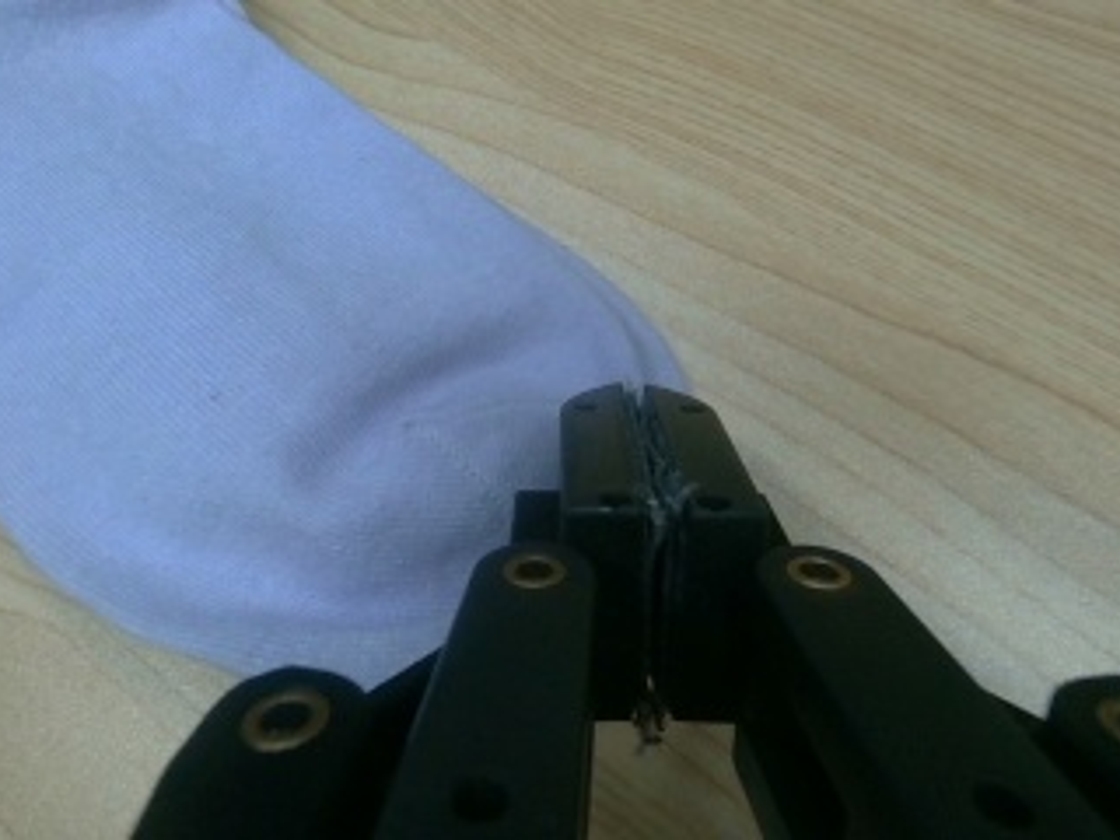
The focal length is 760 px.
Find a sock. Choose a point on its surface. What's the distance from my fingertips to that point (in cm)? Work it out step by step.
Where the fingertips would meet: at (615, 463), depth ≈ 11.2 cm
Sock: at (243, 344), depth ≈ 9.3 cm
Forward = object depth - fingertip depth = 9.3 - 11.2 = -1.9 cm
Right of the fingertips ≈ -4.7 cm
Down from the fingertips ≈ -1.6 cm
Straight-line distance = √(forward² + right² + down²) = √((-1.9)² + (-4.7)² + (-1.6)²) = 5.3 cm
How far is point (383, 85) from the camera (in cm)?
14.7
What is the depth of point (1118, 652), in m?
0.10
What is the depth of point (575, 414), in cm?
9.0
